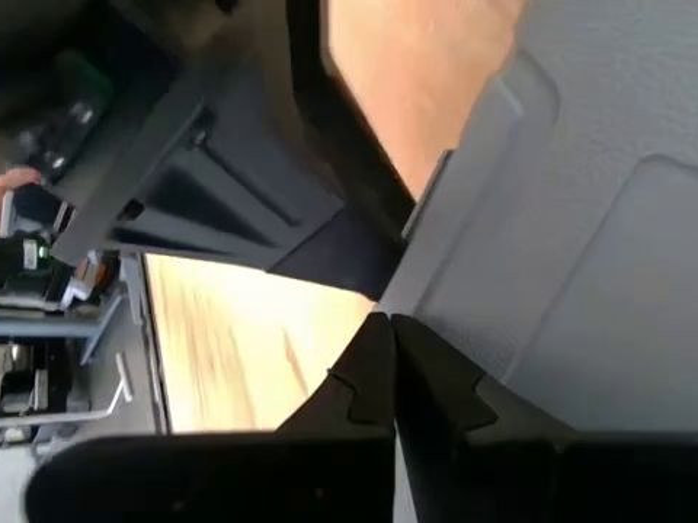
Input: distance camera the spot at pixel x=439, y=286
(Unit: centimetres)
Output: 11.3 cm.
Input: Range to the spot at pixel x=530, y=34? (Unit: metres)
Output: 0.103 m.
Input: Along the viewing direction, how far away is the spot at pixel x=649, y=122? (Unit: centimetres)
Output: 8.3 cm.
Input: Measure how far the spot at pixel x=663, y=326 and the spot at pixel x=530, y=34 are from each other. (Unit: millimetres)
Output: 68 mm.
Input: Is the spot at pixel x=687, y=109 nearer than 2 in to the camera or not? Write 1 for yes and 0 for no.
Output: 0
